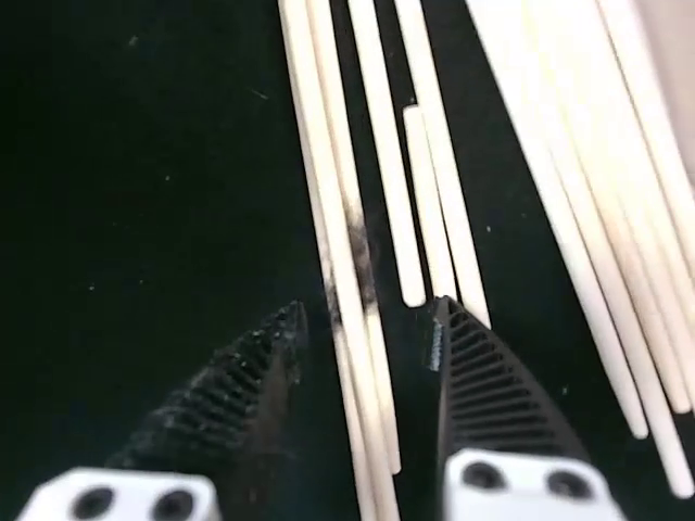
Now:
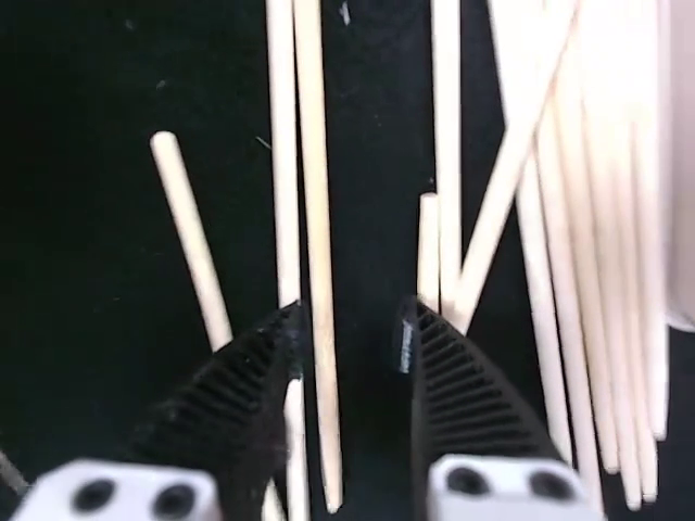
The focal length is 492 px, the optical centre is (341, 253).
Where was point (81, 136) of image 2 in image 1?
[70, 99]
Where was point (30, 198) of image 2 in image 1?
[22, 172]
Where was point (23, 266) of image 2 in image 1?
[16, 249]
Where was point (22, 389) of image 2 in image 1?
[18, 395]
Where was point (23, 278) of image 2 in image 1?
[16, 262]
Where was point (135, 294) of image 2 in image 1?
[132, 265]
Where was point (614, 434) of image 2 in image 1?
[671, 359]
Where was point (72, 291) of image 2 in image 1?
[67, 270]
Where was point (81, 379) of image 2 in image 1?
[82, 374]
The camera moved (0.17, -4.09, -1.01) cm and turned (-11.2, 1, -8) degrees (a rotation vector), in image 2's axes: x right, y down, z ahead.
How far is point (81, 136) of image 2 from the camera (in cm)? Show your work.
Match in image 1: (70, 99)
Lens distortion: small
Without the rotation = (70, 99) rotated by (11.2, -1, 8) degrees = (66, -60)
Disparity in y = -60 - 136 = -196 px
Pixels from centre = -60 - 253 = -313 px
Depth = (focal length * move down - pixels from centre * move ahead) / disparity = (492 * (-4.09) - (-313) * (-1.01)) / (-196) = (-2012.28 - 316.13) / (-196) = -2328.41 / (-196) = 11.9 cm
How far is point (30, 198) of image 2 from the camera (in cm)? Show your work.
Match in image 1: (22, 172)
Lens distortion: small
Without the rotation = (22, 172) rotated by (11.2, -1, 8) degrees = (11, 18)
Disparity in y = 18 - 198 = -180 px
Pixels from centre = 18 - 253 = -235 px
Depth = (focal length * move down - pixels from centre * move ahead) / disparity = (492 * (-4.09) - (-235) * (-1.01)) / (-180) = (-2012.28 - 237.35) / (-180) = -2249.63 / (-180) = 12.5 cm
